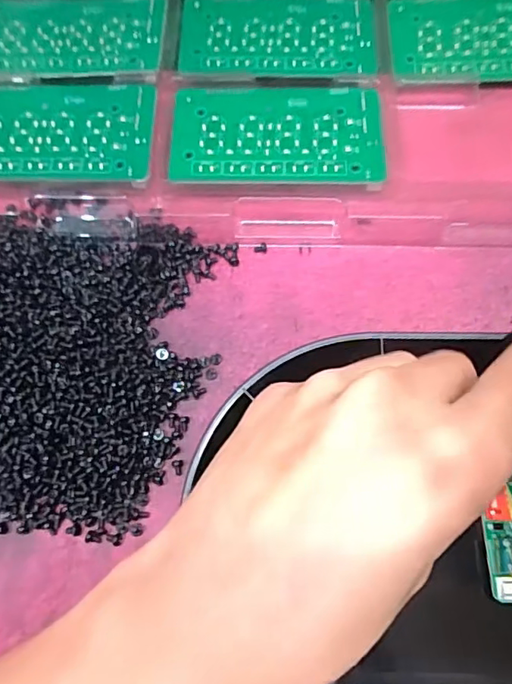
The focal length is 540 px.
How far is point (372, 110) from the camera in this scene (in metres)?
0.282

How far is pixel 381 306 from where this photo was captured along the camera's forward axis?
25.4 centimetres

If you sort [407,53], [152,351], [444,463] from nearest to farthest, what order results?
[444,463]
[152,351]
[407,53]

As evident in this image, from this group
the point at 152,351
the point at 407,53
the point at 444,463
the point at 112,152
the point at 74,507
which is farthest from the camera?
the point at 407,53

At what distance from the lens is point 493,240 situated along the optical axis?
0.871 feet

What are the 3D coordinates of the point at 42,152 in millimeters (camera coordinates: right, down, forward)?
(-108, -95, 270)

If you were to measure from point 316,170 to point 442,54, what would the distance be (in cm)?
10.6

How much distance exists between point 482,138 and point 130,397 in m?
0.225

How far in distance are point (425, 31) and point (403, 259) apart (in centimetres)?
14.1

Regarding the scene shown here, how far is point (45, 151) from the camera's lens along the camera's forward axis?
0.271 meters

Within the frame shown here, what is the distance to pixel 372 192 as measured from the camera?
10.59 inches

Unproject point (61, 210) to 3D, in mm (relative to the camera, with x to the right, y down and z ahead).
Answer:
(-99, -67, 273)

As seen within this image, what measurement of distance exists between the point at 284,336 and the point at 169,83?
5.94 inches

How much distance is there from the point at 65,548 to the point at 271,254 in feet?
0.530

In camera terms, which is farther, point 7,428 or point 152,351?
point 152,351

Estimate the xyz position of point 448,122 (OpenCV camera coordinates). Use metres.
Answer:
(0.101, -0.115, 0.287)

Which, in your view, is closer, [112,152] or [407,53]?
[112,152]

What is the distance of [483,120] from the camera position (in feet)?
0.954

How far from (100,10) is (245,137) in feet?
0.407

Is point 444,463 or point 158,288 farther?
point 158,288

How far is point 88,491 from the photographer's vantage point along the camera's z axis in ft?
0.719

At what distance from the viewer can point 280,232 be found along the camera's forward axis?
0.878 ft

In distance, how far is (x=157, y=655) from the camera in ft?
0.430
